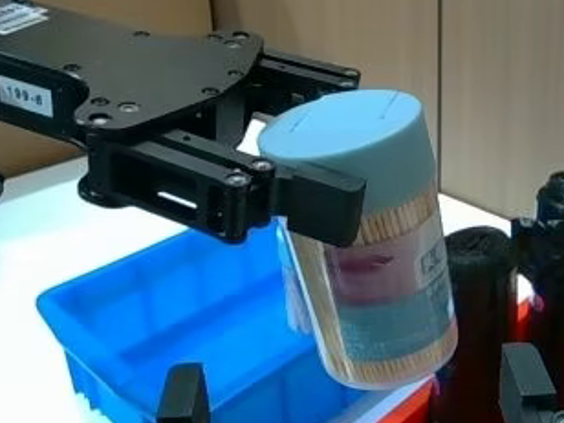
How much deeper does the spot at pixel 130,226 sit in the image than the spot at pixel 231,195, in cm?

roughly 55.6 centimeters

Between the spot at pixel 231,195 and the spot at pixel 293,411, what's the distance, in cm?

roughly 28.1 centimeters

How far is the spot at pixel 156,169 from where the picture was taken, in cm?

roughly 19.4 centimeters

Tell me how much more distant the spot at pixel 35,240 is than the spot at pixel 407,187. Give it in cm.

roughly 51.7 centimeters

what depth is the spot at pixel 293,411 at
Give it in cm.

roughly 43.3 centimeters

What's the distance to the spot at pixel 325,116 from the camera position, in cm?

roughly 21.5 centimeters

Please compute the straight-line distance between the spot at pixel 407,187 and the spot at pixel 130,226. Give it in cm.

roughly 56.6 centimeters

